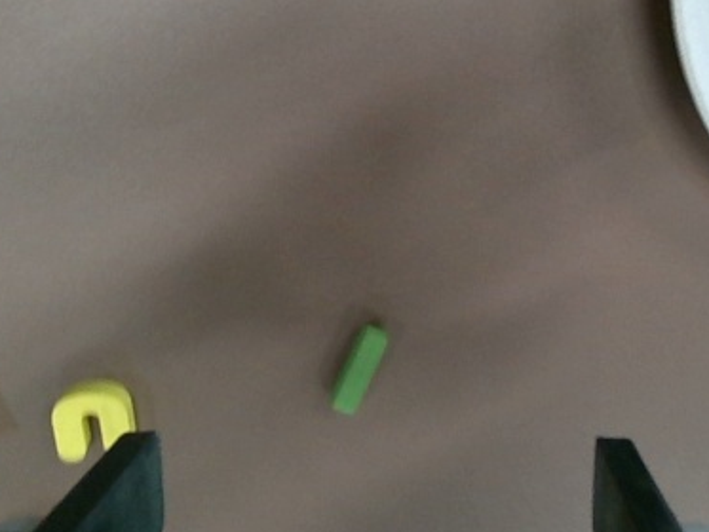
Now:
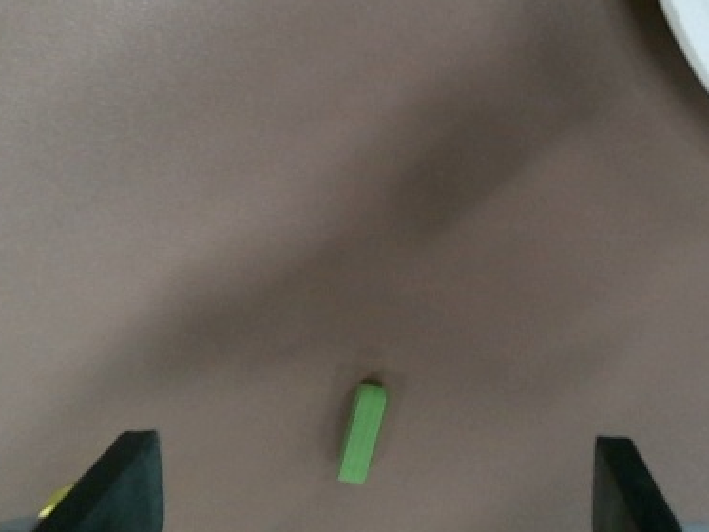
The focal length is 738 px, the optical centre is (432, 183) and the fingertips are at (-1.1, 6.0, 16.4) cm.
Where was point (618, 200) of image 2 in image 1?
[608, 199]
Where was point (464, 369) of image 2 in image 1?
[455, 325]
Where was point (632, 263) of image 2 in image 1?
[610, 254]
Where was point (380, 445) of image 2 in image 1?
[375, 381]
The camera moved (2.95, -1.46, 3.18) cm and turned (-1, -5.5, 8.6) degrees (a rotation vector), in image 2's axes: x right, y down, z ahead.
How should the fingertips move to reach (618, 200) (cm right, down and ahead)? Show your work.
Same point in image 1: (608, 199)
Lens distortion: small
Corrected for the turn = (608, 199) rotated by (1, 5.5, -8.6) degrees = (684, 154)
Disparity in x = 684 - 618 = 66 px
Pixels from centre = 684 - 432 = 252 px
Depth = (focal length * move right - pixels from centre * move ahead) / disparity = (738 * 2.95 - 252 * 3.18) / 66 = (2177.1 - 801.36) / 66 = 1375.74 / 66 = 20.8 cm
Right of the camera = (x - centre x) * depth / focal length = (618 - 432) * 20.8 / 738 = 5.2 cm
Down from the camera = (y - centre y) * depth / focal length = (200 - 183) * 20.8 / 738 = 0.5 cm
From the fingertips = (right, down, depth) - fingertips = (5.2, 0.5, 20.8) - (-1.1, 6.0, 16.4) = (6.3, -5.5, 4.4) cm
Is that point where the fingertips would close? no
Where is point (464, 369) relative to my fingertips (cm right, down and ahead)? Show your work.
Same point in image 1: (455, 325)
Lens distortion: small
Corrected for the turn = (455, 325) rotated by (1, 5.5, -8.6) degrees = (546, 303)
Disparity in x = 546 - 464 = 82 px
Pixels from centre = 546 - 432 = 114 px
Depth = (focal length * move right - pixels from centre * move ahead) / disparity = (738 * 2.95 - 114 * 3.18) / 82 = (2177.1 - 362.52) / 82 = 1814.58 / 82 = 22.1 cm
Right of the camera = (x - centre x) * depth / focal length = (464 - 432) * 22.1 / 738 = 1.0 cm
Down from the camera = (y - centre y) * depth / focal length = (369 - 183) * 22.1 / 738 = 5.6 cm
From the fingertips = (right, down, depth) - fingertips = (1.0, 5.6, 22.1) - (-1.1, 6.0, 16.4) = (2.1, -0.4, 5.7) cm
Is that point where the fingertips would close? no
